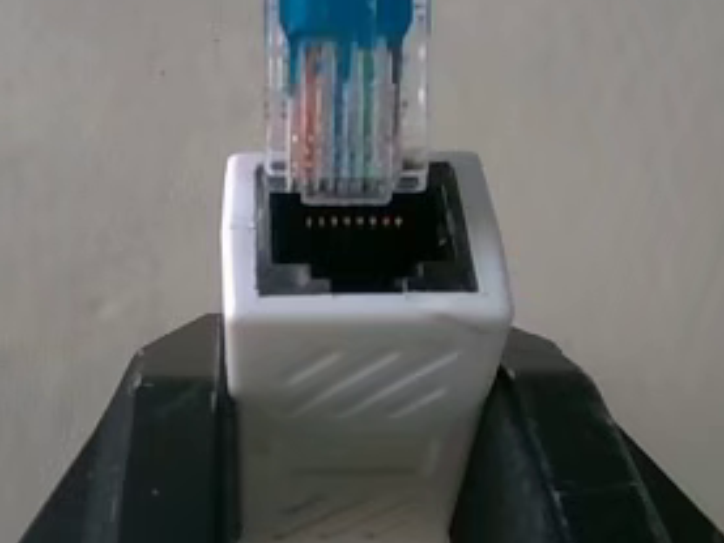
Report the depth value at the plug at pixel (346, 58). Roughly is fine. approx. 3 inches
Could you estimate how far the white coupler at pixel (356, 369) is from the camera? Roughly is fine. approx. 3 inches
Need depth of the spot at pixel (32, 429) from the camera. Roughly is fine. approx. 4 inches
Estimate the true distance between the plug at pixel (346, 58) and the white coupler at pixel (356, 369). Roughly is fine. approx. 1 inch
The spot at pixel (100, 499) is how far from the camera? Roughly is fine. approx. 3 inches
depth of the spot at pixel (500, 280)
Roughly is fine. approx. 3 inches
